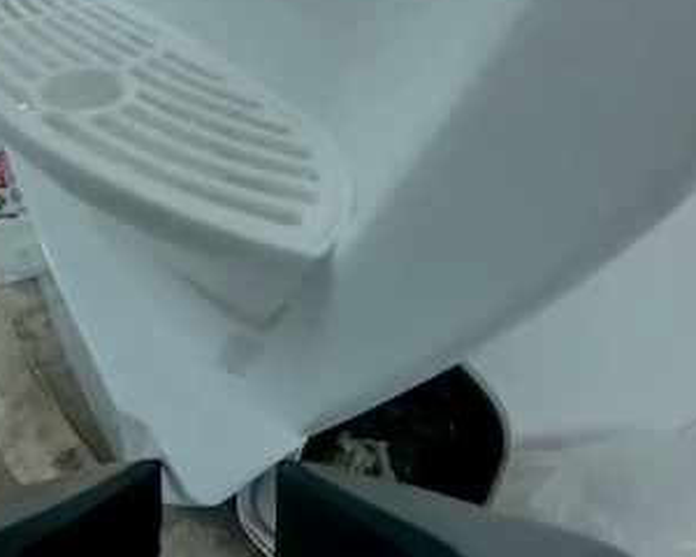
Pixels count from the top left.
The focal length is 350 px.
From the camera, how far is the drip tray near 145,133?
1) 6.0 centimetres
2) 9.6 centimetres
1
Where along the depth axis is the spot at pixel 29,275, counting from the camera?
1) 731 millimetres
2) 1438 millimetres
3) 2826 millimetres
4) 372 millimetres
4
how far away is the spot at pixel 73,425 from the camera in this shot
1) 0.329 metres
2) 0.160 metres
1
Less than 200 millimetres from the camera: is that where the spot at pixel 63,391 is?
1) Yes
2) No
2
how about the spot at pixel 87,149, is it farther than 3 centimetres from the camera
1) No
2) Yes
2
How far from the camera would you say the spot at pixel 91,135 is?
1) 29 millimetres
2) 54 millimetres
2
